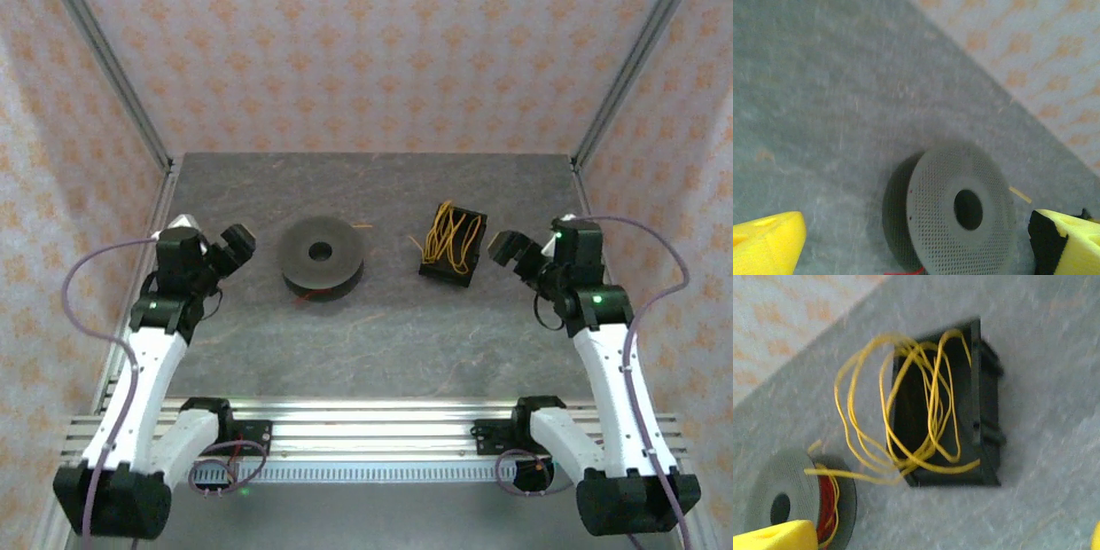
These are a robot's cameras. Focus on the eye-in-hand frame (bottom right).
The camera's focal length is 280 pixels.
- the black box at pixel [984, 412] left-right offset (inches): 1.3 to the right
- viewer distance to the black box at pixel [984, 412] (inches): 11.3
